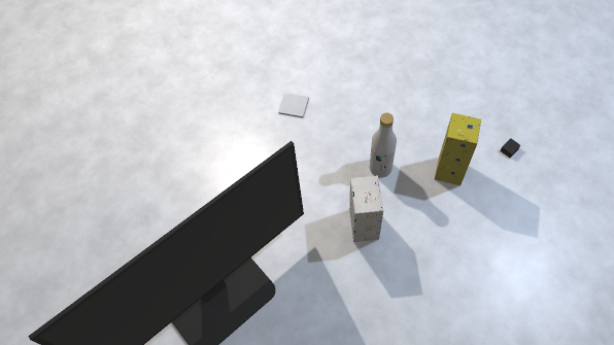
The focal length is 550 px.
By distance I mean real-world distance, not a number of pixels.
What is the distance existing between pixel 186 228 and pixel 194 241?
0.194ft

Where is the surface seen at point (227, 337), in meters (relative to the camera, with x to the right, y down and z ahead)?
(-0.173, 0.360, 1.247)

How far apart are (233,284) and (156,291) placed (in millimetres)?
273

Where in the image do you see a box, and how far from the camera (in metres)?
[366, 208], 1.195 metres

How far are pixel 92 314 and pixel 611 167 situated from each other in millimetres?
1262

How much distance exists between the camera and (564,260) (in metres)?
1.283

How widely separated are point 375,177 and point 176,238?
0.471m

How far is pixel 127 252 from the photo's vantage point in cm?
136.0

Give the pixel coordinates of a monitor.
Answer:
(186,275)

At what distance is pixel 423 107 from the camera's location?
1.515 m

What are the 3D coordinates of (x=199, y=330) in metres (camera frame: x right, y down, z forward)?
(-0.234, 0.345, 1.252)

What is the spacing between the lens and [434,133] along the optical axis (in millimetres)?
1473

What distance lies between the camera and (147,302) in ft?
3.458

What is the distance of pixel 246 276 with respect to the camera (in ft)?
4.276

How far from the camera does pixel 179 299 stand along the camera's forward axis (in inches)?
44.94

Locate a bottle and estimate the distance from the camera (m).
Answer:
(383, 147), 1.291 m

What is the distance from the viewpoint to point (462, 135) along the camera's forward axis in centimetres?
122.2

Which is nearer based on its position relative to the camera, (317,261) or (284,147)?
(284,147)
